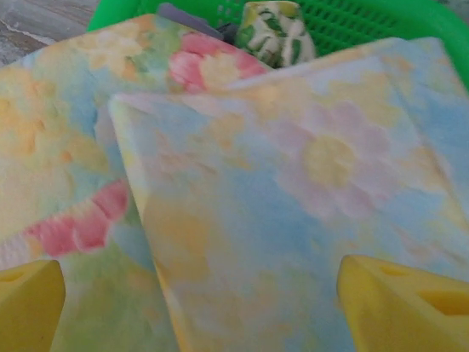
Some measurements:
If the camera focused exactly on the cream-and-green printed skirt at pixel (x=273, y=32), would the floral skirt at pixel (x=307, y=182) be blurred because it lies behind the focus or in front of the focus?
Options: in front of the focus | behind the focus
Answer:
in front of the focus
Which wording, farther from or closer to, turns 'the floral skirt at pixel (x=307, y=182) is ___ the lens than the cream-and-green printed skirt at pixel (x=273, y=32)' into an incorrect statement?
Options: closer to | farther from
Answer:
farther from
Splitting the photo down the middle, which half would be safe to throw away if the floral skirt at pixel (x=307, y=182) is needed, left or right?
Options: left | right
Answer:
left
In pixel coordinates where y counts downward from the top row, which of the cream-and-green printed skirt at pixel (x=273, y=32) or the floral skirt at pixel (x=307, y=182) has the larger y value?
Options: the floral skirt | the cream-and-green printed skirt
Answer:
the floral skirt
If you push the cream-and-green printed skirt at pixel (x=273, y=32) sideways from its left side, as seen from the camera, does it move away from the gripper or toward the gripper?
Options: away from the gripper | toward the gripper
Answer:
away from the gripper
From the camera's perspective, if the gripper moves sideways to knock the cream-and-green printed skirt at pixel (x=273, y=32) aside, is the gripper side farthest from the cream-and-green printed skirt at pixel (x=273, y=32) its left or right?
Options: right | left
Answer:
left
